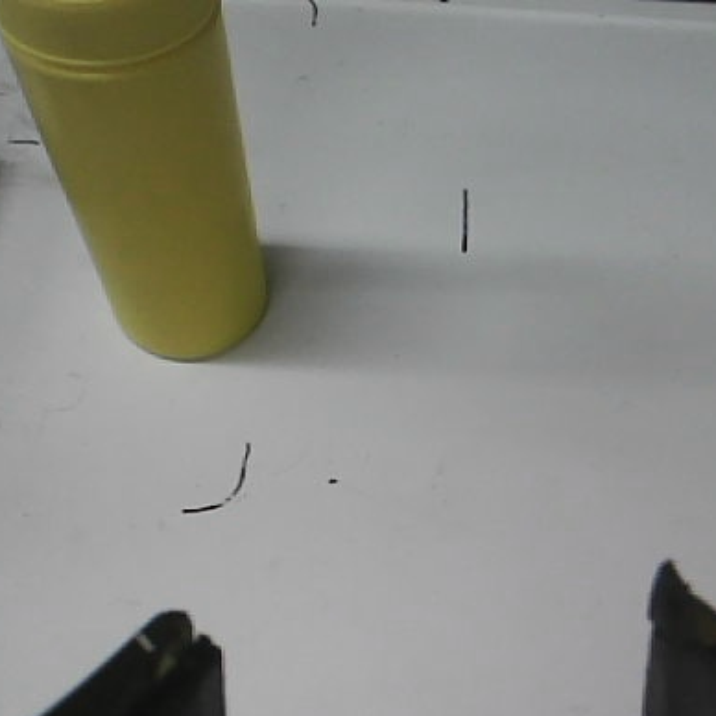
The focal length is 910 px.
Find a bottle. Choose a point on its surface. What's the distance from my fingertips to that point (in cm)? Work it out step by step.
Where the fingertips would meet: pixel (434, 670), depth ≈ 11.7 cm
Bottle: pixel (141, 167), depth ≈ 27.7 cm
Forward = object depth - fingertip depth = 27.7 - 11.7 = 16.0 cm
Right of the fingertips ≈ -8.5 cm
Down from the fingertips ≈ -10.9 cm
Distance = √(forward² + right² + down²) = √(16.0² + (-8.5)² + (-10.9)²) = 21.1 cm
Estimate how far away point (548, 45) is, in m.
0.481
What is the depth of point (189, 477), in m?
0.346
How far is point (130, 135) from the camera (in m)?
0.266
